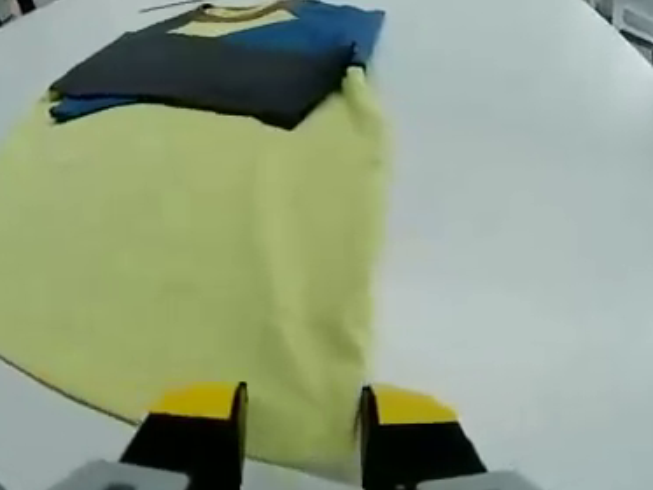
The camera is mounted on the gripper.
Depth-wise, how much farther is the spot at pixel 126,132 than the spot at pixel 81,445, in millimeters?
115
Length of the straight line joining the spot at pixel 163,151 and the spot at pixel 130,16, in millimeters?
407
Let me know the depth of the spot at pixel 596,88. [millimeters]
231
Is the camera closer to the spot at pixel 163,151 than to the spot at pixel 95,95? Answer yes or no.
yes
how far is it the spot at pixel 459,95 to the spot at pixel 95,95
[millimeters]
305
Is the separation between the spot at pixel 459,95 and the camera under 320 mm? Answer yes or no.
yes
